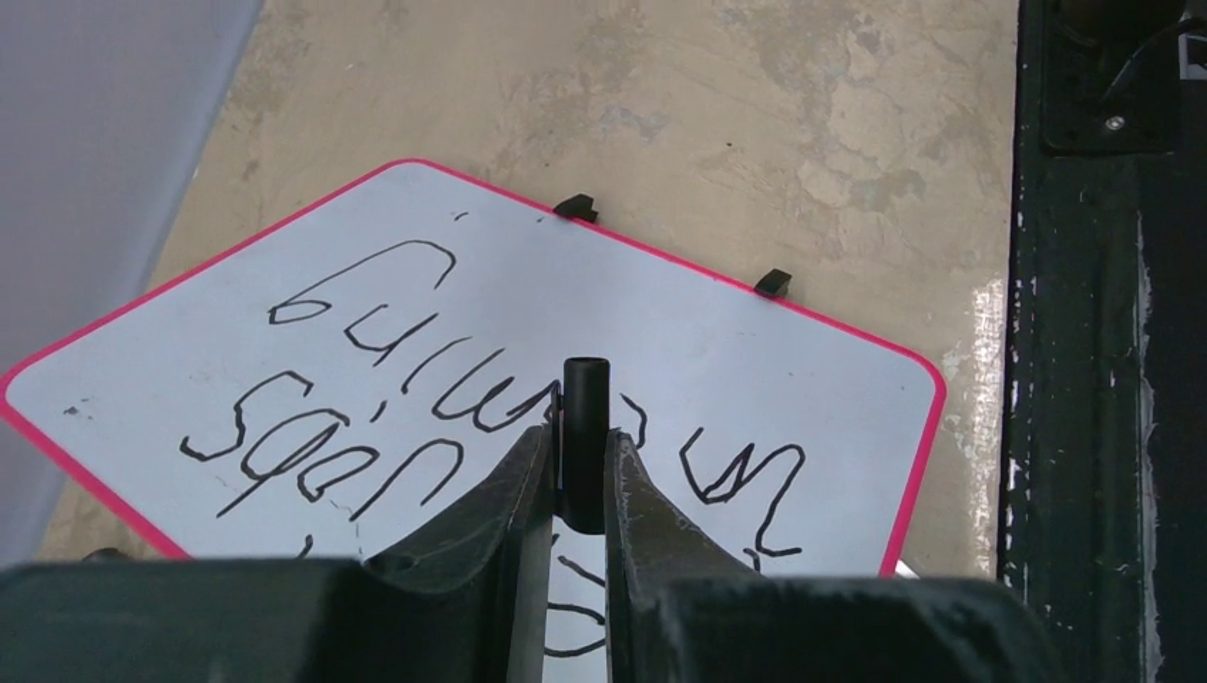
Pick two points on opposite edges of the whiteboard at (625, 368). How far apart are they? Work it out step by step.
Real span ≈ 48.5 cm
Edges: (44, 351), (940, 378)
Span in the image = √((940 - 44)² + (378 - 351)²) = 896 px
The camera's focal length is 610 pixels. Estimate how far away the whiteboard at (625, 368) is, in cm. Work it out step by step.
Depth = focal length · real span / span in the image = 610 · 48.5 / 896 = 33.0 cm
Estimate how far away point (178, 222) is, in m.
0.58
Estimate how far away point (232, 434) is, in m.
0.29
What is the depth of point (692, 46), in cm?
48.5
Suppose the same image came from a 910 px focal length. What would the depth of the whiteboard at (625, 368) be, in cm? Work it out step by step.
Depth = focal length · real span / span in the image = 910 · 48.5 / 896 = 49.3 cm
